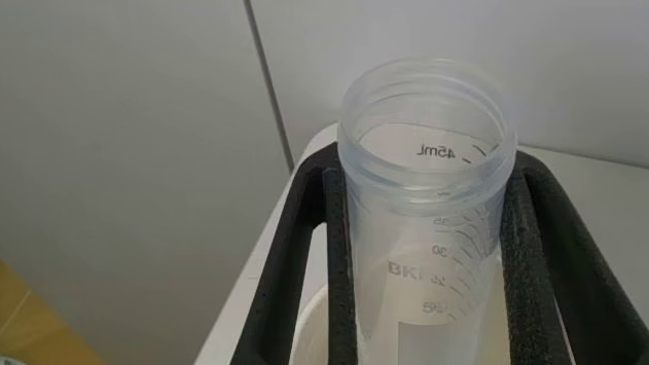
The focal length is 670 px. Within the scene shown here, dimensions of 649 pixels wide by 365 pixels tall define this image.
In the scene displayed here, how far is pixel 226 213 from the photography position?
0.513 m

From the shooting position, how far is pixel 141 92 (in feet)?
1.398

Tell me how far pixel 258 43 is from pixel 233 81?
0.037 m

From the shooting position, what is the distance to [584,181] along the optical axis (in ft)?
1.063

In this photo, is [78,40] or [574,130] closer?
[574,130]

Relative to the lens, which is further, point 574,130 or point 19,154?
point 19,154

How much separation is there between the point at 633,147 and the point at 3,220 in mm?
612

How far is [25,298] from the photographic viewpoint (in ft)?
4.245

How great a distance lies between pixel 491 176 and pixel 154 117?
364 mm

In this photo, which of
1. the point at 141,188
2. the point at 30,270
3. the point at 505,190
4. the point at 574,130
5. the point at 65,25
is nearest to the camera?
the point at 505,190

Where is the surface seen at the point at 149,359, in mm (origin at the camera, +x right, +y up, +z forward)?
(-246, -251, 954)

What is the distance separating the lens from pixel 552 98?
0.308 meters

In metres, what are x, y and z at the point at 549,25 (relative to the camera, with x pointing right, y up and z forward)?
(0.096, 0.067, 0.277)

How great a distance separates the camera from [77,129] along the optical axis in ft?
1.629

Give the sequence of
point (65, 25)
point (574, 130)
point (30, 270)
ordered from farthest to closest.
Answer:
point (30, 270) > point (65, 25) > point (574, 130)

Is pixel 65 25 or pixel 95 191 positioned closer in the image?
pixel 65 25

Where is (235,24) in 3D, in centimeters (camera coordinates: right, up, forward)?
(-4.5, 8.1, 34.5)

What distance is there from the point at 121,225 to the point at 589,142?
426mm

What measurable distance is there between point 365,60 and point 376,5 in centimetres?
3.6

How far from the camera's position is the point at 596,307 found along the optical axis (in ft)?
0.296

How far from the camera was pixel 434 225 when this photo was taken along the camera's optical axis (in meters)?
0.114

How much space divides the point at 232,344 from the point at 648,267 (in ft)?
0.618

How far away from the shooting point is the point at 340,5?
12.17 inches
